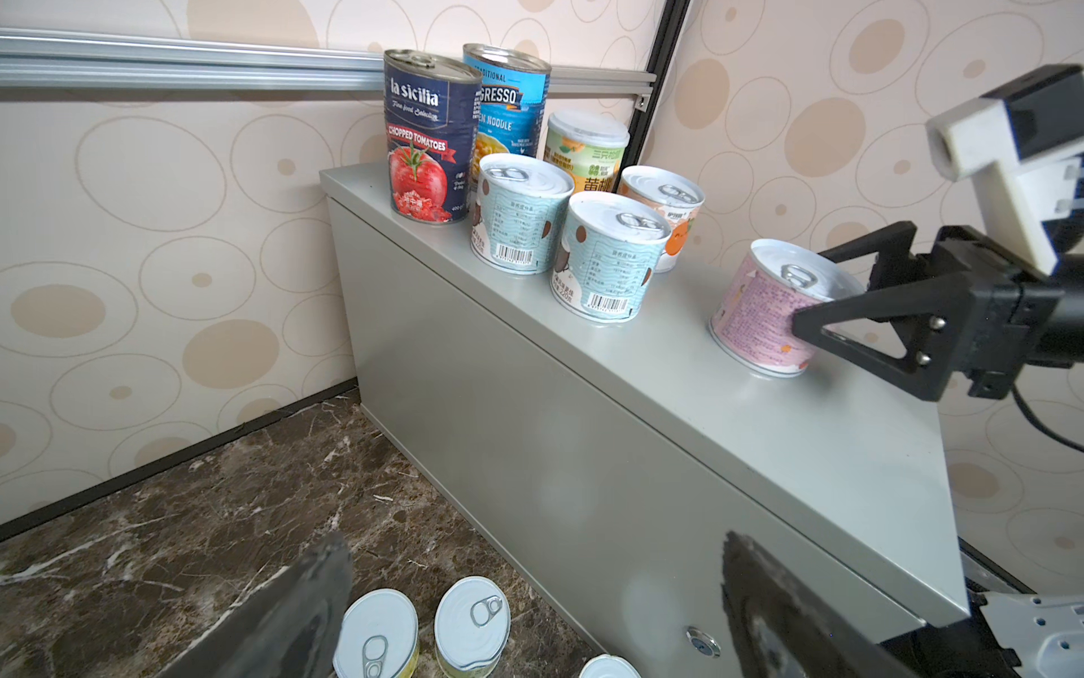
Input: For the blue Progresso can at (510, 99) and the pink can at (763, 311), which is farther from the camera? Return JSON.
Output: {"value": "blue Progresso can"}
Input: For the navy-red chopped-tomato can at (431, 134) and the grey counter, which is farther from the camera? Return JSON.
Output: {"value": "navy-red chopped-tomato can"}
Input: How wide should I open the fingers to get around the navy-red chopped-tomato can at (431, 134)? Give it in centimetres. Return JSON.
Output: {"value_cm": 6.8}
